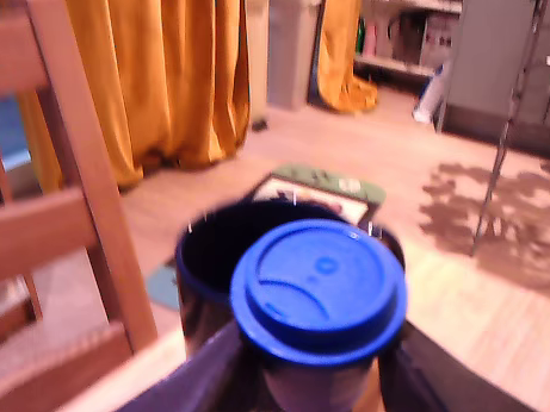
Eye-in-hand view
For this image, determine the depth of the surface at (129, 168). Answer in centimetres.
178.6 centimetres
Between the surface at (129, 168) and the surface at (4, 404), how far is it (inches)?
56.0 inches
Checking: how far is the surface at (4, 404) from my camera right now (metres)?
0.416 metres
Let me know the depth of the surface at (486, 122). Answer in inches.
83.9 inches
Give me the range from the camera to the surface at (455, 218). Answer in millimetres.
1697 millimetres
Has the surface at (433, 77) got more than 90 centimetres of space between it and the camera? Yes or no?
Yes
